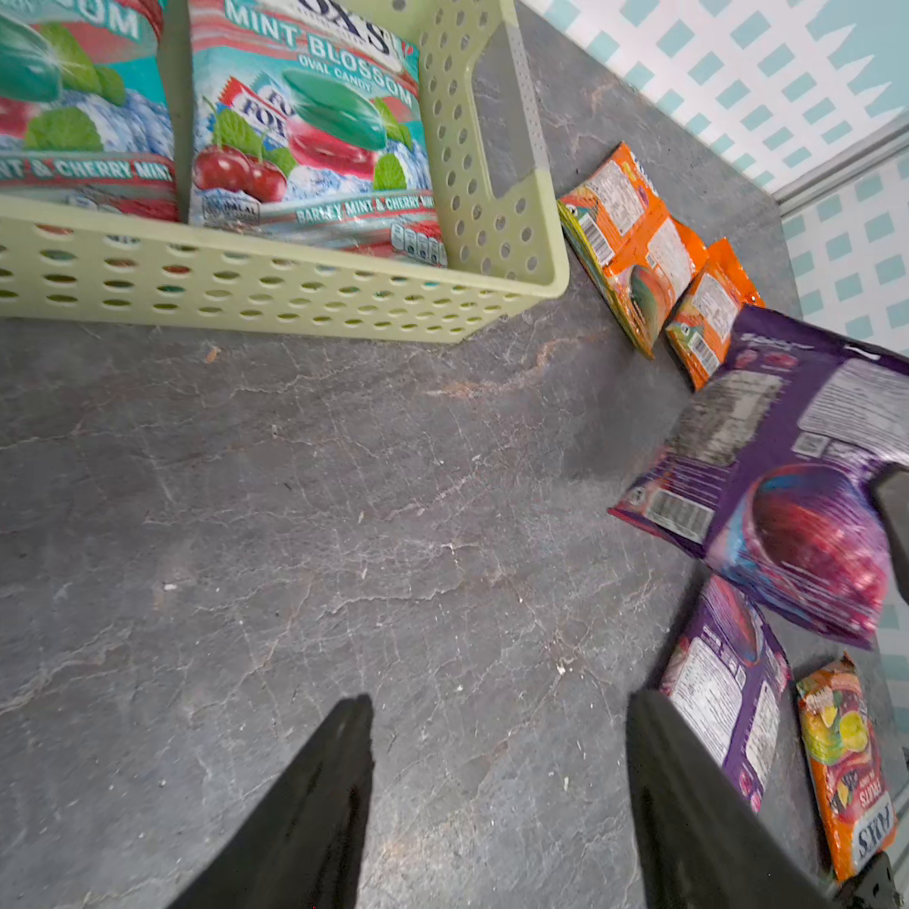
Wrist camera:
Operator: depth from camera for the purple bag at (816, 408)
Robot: 25.0 cm
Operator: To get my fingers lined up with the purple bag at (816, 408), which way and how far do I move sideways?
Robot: 15.9 cm to the right
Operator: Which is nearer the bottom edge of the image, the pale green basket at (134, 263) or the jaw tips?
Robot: the jaw tips
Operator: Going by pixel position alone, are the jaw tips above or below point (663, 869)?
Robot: above
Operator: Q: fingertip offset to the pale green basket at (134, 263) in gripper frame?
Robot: 11.0 cm to the left, 6.3 cm up and 10.0 cm forward
